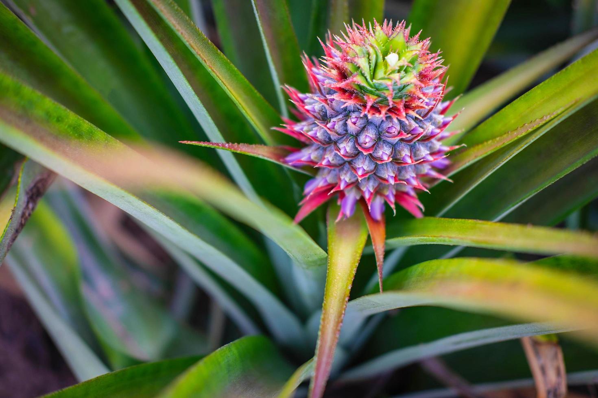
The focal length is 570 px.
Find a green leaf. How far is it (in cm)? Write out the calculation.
Pixel: (445, 348)
Endpoints: (339, 379), (567, 329)
Apparent size = √((567 − 339)² + (379 − 329)²) = 233 px
Actual size ≈ 13.0 cm
Depth = focal length × actual size / apparent size = 570 × 13.0 / 233 = 31.8 cm
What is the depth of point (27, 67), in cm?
29.3
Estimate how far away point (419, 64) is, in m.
0.271
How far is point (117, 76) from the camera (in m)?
0.334
